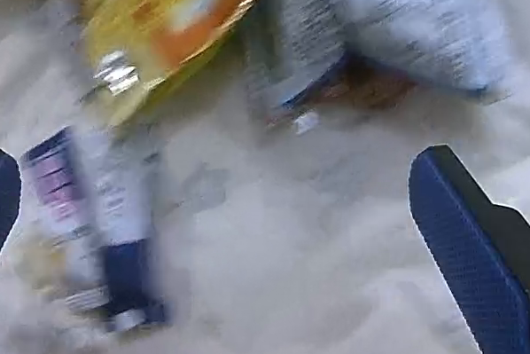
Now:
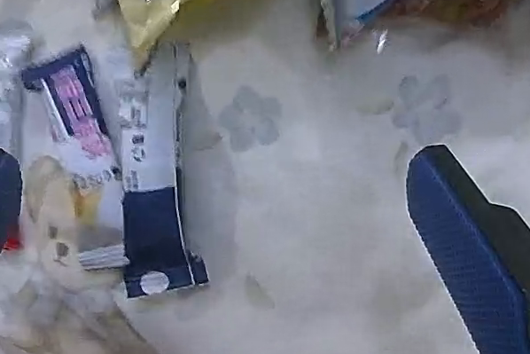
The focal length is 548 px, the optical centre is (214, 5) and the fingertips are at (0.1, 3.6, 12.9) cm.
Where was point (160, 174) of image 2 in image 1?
[132, 230]
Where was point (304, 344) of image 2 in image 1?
out of view
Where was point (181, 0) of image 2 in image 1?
[144, 93]
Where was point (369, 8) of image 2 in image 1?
[286, 99]
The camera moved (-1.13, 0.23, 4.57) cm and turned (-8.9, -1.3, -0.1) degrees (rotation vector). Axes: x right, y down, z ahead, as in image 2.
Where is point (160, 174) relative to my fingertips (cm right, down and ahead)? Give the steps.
Match in image 1: (132, 230)
Lens distortion: too large to triangulate
Depth by eye ≈ 17.7 cm
Right of the camera ≈ -1.8 cm
Down from the camera ≈ 5.6 cm
Offset = (right, down, depth) − fingertips = (-1.8, 5.6, 17.7) − (0.1, 3.6, 12.9) = (-1.9, 2.0, 4.8) cm
If I closed now, would that point be between the fingertips? no
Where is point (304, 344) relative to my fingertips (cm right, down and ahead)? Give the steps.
Match in image 1: out of view, so can't triangulate
Depth by eye ≈ 15.4 cm
Right of the camera ≈ 3.0 cm
Down from the camera ≈ 11.2 cm
Offset = (right, down, depth) − fingertips = (3.0, 11.2, 15.4) − (0.1, 3.6, 12.9) = (2.9, 7.6, 2.5) cm
If I closed now, would that point be between the fingertips? no
